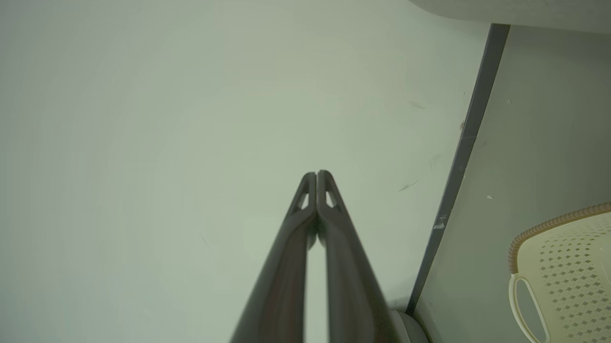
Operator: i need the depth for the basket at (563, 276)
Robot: It's about 35.7 centimetres away.
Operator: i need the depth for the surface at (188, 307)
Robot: It's about 74.7 centimetres away.
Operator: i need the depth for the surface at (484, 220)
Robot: It's about 58.6 centimetres away.
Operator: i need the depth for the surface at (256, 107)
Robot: It's about 51.5 centimetres away.
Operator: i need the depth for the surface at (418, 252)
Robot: It's about 89.8 centimetres away.
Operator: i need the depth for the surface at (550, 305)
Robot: It's about 34.5 centimetres away.
